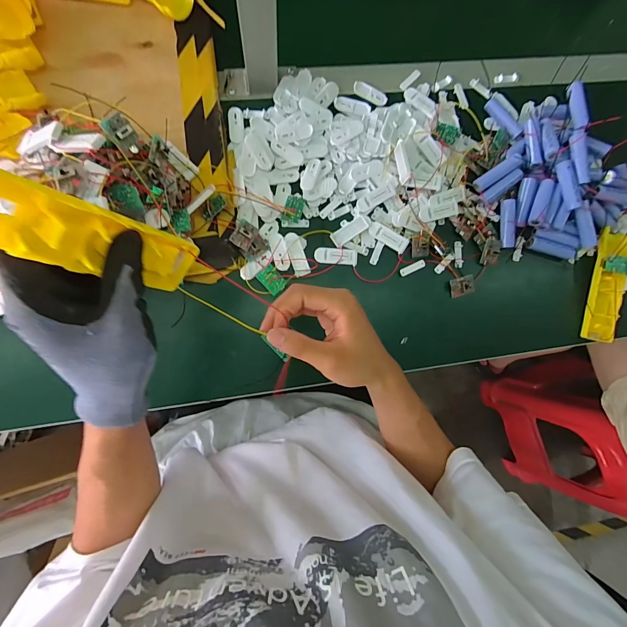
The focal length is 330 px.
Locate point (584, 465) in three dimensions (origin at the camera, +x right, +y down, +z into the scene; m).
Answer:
(0.933, 0.523, 1.131)

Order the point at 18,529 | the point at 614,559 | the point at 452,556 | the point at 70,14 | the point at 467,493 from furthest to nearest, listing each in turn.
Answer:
the point at 614,559
the point at 18,529
the point at 70,14
the point at 467,493
the point at 452,556

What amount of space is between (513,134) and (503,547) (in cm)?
49.2

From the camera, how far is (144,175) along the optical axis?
13.91 inches

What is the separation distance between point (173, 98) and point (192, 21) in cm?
10.9

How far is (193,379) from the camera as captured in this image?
437 millimetres

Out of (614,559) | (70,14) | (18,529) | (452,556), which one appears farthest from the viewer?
(614,559)

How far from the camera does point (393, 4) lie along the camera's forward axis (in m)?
0.581

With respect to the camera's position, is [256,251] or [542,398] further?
[542,398]

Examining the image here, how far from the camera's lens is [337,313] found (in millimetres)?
285

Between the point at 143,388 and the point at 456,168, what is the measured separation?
0.464 meters

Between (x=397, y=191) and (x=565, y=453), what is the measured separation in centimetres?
127.2

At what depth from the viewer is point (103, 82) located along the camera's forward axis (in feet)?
1.355

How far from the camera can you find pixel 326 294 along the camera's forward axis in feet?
0.930

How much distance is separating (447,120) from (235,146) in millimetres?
292

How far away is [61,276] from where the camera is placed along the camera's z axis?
7.62 inches

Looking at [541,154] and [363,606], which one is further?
[541,154]

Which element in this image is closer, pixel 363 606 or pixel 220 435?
pixel 363 606

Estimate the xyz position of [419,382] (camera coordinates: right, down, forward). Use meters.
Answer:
(0.403, 0.260, 1.245)

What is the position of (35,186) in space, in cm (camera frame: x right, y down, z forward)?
(-13.7, -6.3, 16.2)

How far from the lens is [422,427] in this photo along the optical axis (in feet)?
1.162

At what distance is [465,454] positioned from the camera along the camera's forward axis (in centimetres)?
35.1

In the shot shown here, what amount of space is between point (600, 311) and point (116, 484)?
618 millimetres
